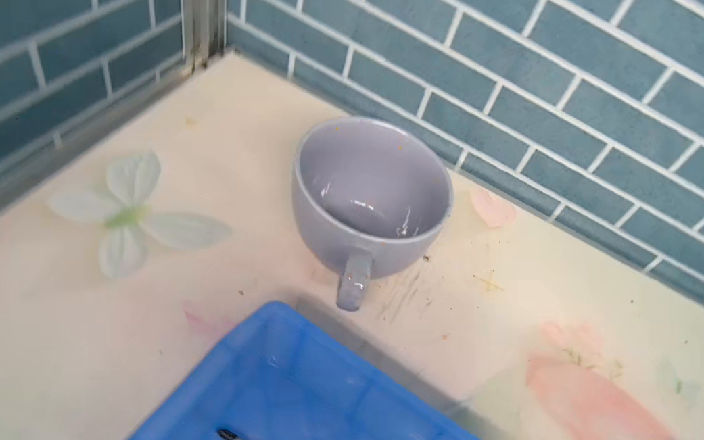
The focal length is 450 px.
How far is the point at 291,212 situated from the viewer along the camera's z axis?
0.393m

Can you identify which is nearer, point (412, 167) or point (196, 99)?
point (412, 167)

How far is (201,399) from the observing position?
237mm

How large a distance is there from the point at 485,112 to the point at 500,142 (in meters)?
0.035

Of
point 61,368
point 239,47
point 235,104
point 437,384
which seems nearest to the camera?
point 61,368

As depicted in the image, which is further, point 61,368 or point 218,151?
point 218,151

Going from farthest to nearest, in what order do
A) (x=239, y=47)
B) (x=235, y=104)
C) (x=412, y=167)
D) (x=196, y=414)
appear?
(x=239, y=47) → (x=235, y=104) → (x=412, y=167) → (x=196, y=414)

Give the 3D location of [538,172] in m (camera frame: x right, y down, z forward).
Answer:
(0.198, -0.046, 0.455)

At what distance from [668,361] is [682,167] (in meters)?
0.171

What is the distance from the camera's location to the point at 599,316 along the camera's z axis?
1.293 ft

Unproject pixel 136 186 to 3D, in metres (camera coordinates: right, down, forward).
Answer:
(-0.160, -0.024, 0.376)

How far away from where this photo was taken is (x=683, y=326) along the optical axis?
411 mm

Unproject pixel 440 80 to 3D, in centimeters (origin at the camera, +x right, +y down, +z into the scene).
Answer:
(8.8, -12.6, 43.4)

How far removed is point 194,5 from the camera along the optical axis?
48.8 cm

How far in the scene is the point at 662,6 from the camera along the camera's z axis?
32.1 cm

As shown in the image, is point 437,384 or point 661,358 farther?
point 661,358

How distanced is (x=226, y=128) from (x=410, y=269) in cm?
21.1

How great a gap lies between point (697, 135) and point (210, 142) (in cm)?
43.6

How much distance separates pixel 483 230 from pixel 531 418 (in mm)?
169

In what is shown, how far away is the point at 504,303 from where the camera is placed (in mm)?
378

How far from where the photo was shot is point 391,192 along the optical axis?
1.312ft

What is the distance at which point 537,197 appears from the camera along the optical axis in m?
0.475

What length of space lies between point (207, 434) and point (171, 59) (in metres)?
0.394
